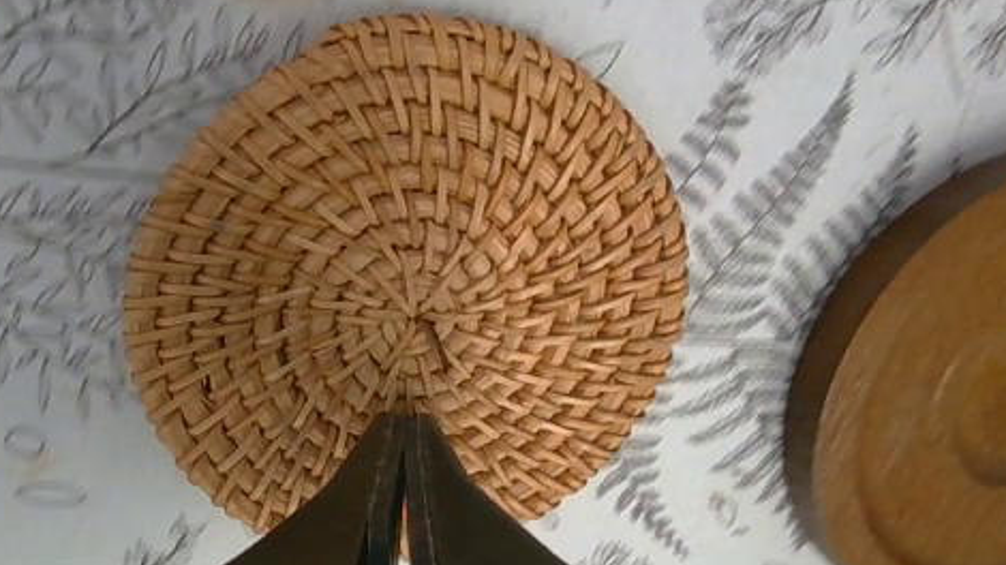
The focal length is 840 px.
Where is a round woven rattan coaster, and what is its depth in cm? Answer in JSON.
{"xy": [427, 219], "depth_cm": 14.0}
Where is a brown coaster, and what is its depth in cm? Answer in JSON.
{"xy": [944, 388], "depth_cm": 16.8}
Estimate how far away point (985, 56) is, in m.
0.154
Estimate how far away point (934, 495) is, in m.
0.176
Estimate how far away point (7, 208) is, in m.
0.132
